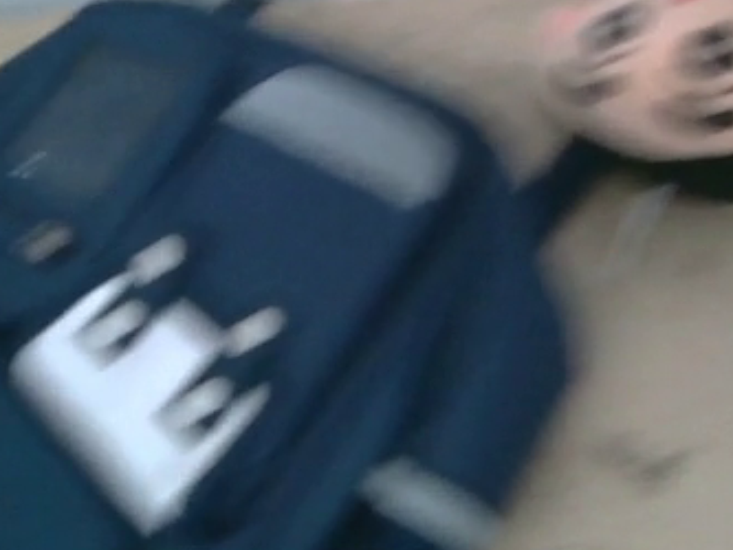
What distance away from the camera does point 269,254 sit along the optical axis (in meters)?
0.35

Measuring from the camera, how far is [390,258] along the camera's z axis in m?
0.33

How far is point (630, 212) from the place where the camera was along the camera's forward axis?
0.39 metres

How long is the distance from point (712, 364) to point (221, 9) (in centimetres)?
29.1

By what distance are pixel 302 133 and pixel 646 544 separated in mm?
211

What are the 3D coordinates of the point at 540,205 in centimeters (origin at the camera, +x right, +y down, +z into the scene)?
(8.0, -3.3, 40.1)

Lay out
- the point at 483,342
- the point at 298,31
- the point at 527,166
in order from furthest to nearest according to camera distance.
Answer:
the point at 298,31
the point at 527,166
the point at 483,342

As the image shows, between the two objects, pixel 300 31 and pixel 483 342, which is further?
pixel 300 31

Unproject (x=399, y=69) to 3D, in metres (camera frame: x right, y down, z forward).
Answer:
(0.018, -0.114, 0.471)

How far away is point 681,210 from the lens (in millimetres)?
386

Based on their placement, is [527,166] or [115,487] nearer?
[115,487]

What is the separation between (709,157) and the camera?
329mm

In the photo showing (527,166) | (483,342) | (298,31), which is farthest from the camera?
(298,31)

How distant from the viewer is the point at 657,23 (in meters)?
0.33

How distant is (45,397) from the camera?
1.151 feet

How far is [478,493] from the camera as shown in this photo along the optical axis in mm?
293

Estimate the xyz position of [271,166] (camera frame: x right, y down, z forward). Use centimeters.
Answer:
(-4.1, -4.7, 37.1)

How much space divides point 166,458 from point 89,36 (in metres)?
0.25

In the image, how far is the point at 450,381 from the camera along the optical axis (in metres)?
0.31

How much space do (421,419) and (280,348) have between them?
0.06 meters

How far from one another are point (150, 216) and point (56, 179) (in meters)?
0.07

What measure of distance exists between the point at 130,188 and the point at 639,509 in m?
0.25
